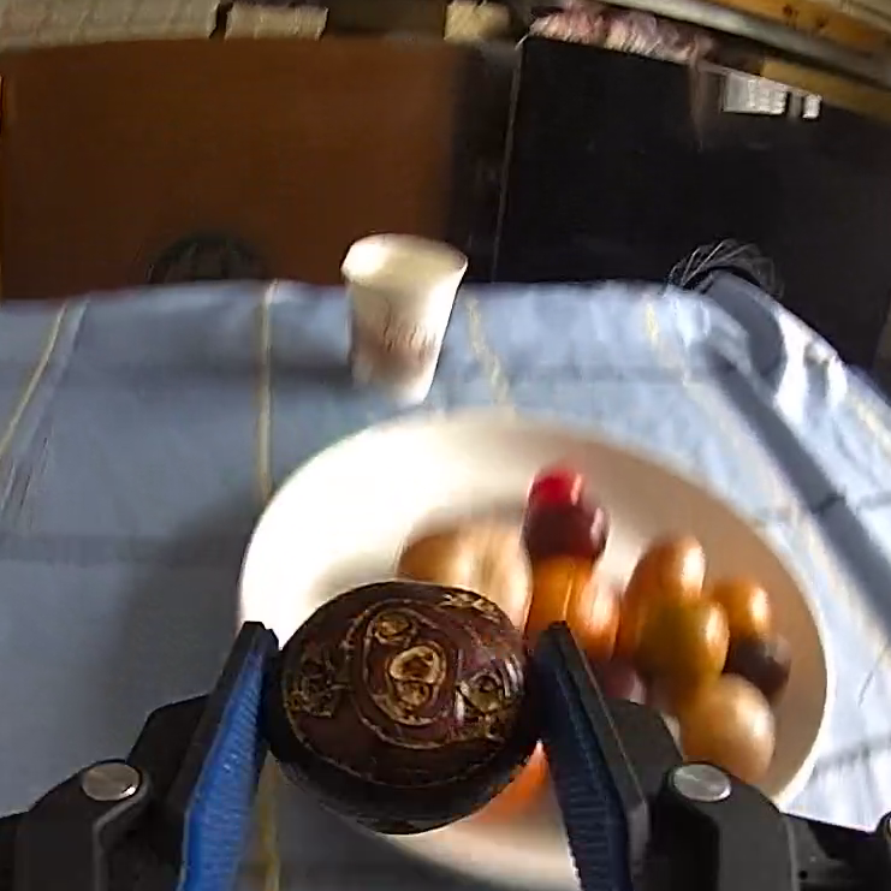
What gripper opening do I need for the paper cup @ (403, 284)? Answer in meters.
Roughly 0.060 meters
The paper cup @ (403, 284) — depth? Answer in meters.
Roughly 0.422 meters
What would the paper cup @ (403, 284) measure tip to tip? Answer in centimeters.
Roughly 10.4 centimeters
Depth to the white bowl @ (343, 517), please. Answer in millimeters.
Roughly 342 millimeters
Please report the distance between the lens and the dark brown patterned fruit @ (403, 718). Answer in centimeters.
Roughly 10.1 centimeters
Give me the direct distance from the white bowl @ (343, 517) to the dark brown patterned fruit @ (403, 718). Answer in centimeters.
Roughly 24.3 centimeters
